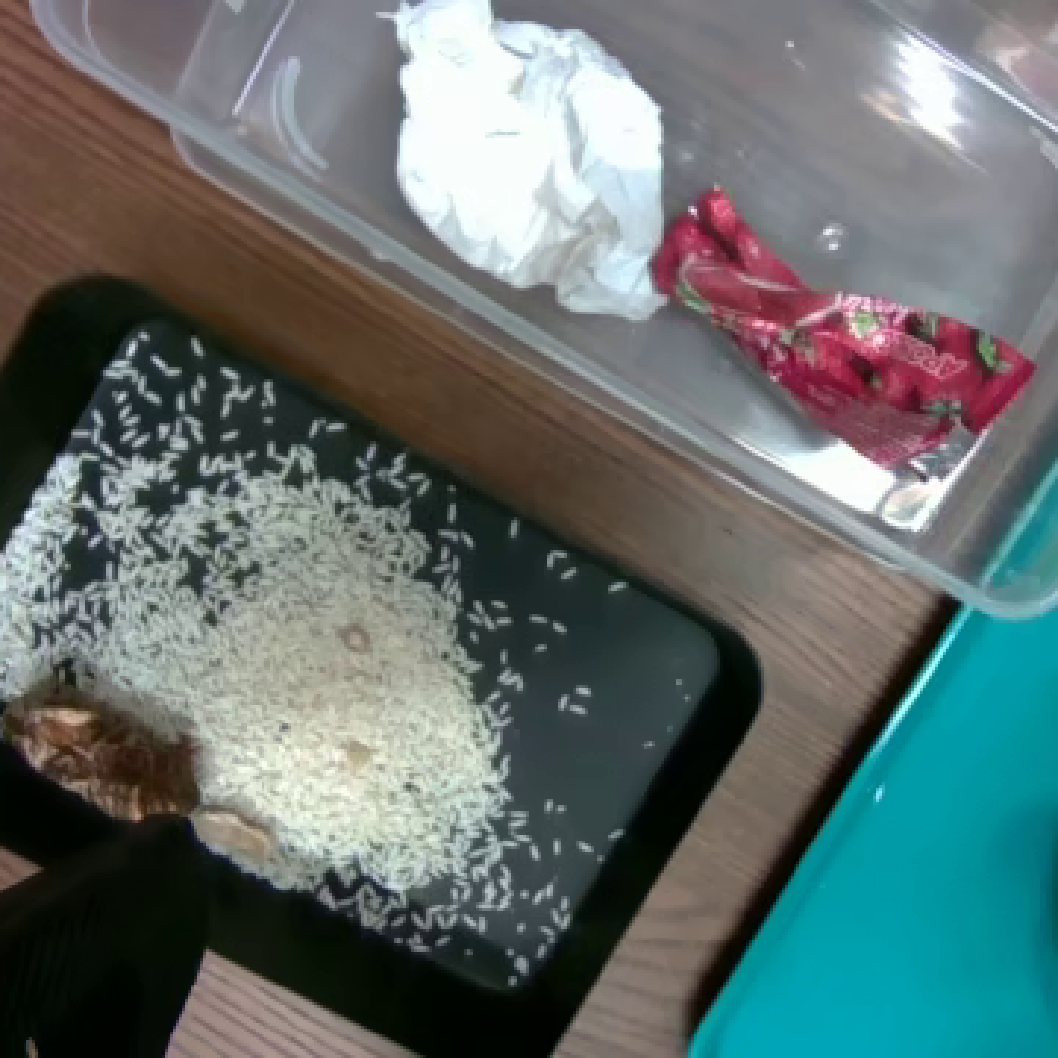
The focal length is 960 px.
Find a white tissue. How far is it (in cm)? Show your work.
Location: (530, 148)
Opposite edges: (397, 162), (659, 157)
Span in pixels = √((659 − 397)² + (162 − 157)²) = 262 px
Real span ≈ 8.4 cm
Distance = focal length × real span ÷ span in pixels = 960 × 8.4 ÷ 262 = 30.8 cm
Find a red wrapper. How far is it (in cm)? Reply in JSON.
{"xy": [894, 371], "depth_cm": 30.8}
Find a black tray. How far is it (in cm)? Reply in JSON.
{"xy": [627, 762], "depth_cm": 36.5}
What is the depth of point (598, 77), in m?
0.309
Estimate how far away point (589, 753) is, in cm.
36.4
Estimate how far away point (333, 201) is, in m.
0.337
